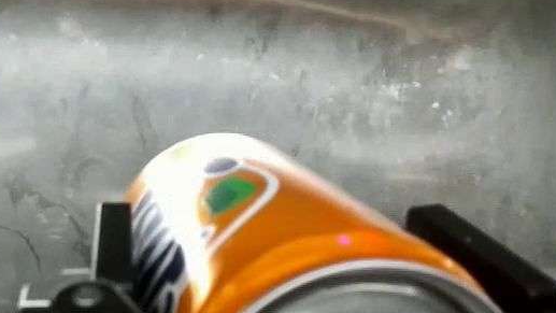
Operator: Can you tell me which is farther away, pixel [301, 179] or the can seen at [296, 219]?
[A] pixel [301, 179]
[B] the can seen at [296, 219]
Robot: A
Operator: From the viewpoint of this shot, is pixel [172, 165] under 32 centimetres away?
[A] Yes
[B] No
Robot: A
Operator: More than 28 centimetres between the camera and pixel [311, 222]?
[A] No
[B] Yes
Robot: A
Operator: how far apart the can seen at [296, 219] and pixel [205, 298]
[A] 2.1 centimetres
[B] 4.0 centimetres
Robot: A
